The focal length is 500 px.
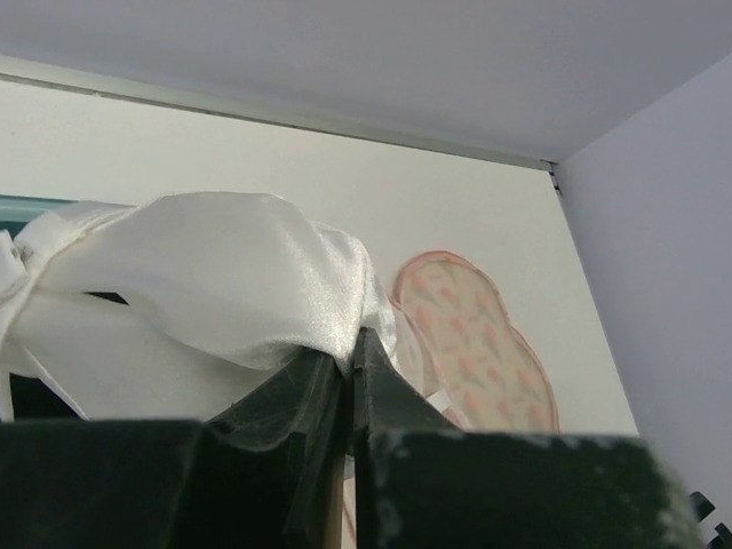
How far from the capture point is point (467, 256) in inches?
27.21

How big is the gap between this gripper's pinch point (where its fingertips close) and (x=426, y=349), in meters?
0.46

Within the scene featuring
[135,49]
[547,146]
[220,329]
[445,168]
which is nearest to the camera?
[220,329]

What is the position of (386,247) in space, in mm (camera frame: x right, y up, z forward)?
(25, 33, 619)

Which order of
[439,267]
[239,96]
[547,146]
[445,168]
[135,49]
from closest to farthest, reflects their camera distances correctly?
[135,49]
[239,96]
[439,267]
[445,168]
[547,146]

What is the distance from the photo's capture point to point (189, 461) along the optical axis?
0.113 feet

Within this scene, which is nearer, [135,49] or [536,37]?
[135,49]

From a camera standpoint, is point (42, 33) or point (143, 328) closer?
point (143, 328)

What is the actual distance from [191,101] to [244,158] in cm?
8.5

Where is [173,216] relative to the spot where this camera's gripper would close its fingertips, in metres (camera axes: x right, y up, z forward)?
(-0.055, 0.037, 0.004)

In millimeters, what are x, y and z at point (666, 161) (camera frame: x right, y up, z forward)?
(476, 178, 779)

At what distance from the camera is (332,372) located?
4.19 inches

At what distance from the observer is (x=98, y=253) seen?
150mm

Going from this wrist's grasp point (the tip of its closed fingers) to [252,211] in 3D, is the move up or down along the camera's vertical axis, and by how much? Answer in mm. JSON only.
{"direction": "up", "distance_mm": 38}

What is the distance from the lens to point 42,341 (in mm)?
147

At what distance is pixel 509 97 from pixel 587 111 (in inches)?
6.63

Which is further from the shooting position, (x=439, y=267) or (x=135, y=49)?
(x=439, y=267)

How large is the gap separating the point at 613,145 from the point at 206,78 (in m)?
0.67

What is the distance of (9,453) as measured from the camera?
0.03 m

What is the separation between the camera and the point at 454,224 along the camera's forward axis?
0.70 m

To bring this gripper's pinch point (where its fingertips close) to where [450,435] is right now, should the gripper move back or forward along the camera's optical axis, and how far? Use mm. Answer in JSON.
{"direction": "back", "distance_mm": 116}

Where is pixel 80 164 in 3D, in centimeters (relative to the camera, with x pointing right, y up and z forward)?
(-26.7, 10.3, 46.2)

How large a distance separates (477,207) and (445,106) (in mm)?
153

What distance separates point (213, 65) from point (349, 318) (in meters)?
0.49

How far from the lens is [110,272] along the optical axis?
148 millimetres

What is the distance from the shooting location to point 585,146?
89.2 centimetres

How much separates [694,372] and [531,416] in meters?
0.30
